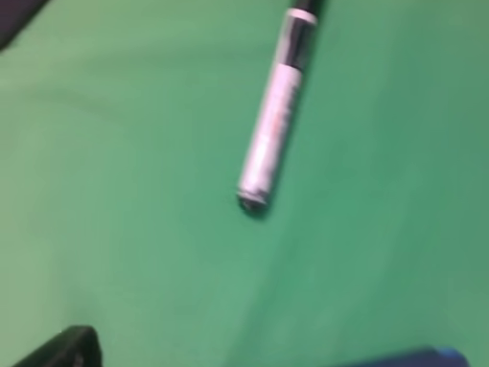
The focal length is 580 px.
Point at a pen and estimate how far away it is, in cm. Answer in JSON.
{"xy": [263, 160], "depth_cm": 31.1}
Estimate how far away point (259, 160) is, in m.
0.31
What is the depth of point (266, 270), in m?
0.31
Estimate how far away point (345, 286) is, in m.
0.32
